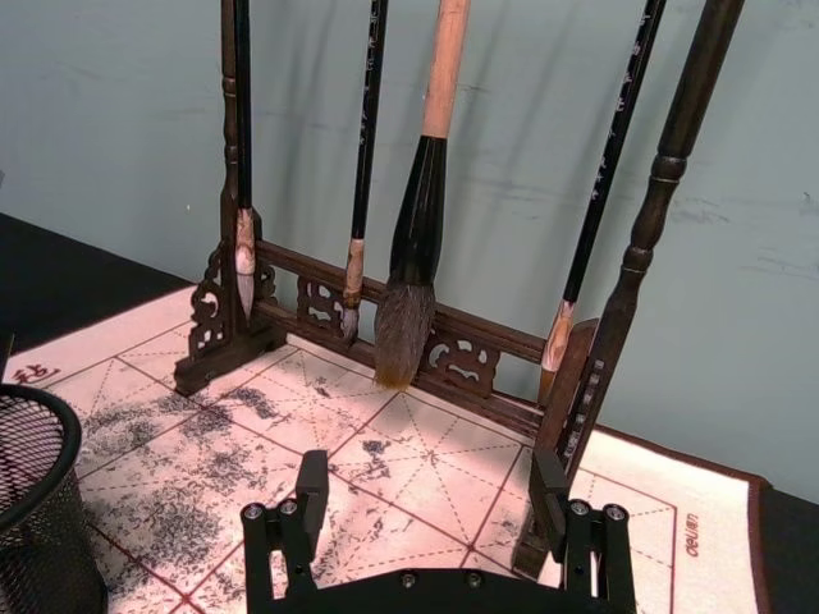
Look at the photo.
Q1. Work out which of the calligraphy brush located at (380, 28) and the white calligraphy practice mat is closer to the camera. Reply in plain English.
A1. The calligraphy brush is nearer the lens.

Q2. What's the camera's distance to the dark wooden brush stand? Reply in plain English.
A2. 293 millimeters, roughly.

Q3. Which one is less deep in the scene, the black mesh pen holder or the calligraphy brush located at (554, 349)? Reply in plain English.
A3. Going with the black mesh pen holder.

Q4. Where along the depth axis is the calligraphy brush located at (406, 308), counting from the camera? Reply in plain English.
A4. Around 267 millimeters.

